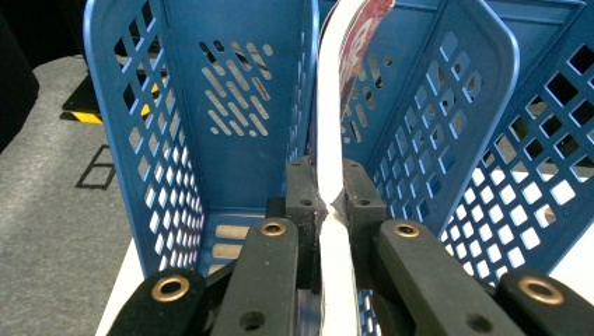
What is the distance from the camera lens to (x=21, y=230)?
3.103 feet

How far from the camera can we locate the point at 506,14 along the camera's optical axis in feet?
0.60

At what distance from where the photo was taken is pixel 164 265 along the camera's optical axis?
8.24 inches

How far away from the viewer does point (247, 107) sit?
0.788 ft

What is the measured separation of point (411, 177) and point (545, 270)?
10.2cm

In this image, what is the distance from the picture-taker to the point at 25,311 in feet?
2.67

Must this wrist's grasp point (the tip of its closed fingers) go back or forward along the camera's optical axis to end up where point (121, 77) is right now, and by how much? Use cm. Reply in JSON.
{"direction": "forward", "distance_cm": 2.0}

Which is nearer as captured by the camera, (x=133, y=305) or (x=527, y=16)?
(x=133, y=305)

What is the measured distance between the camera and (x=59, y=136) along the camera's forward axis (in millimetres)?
1173

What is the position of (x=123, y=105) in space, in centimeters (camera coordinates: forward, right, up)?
(13.7, -7.8, 2.8)

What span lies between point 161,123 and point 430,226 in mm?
175

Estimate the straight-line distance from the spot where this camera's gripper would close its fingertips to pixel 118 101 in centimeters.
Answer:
9.7

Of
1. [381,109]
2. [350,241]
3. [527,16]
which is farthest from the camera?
[381,109]

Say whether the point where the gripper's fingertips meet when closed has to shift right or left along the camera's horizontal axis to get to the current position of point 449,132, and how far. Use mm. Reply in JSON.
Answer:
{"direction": "right", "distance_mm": 75}

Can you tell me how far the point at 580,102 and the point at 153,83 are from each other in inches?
9.76

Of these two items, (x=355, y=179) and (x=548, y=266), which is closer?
(x=355, y=179)

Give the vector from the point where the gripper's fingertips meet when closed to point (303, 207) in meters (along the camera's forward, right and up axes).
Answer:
(-0.033, -0.008, -0.003)

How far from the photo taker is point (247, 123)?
0.833ft

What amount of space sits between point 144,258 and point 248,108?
12.9cm

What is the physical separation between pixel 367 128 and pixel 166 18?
167 mm

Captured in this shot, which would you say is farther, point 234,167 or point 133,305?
point 234,167

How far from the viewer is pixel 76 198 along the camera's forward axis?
1.02 meters

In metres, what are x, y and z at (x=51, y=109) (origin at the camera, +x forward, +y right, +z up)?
(1.245, -1.015, 0.242)

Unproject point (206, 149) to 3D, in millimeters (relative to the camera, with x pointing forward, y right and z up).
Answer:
(274, -81, 17)

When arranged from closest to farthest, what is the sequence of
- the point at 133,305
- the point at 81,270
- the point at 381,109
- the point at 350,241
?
the point at 133,305 < the point at 350,241 < the point at 381,109 < the point at 81,270

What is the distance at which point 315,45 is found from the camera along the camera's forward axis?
4.27 inches
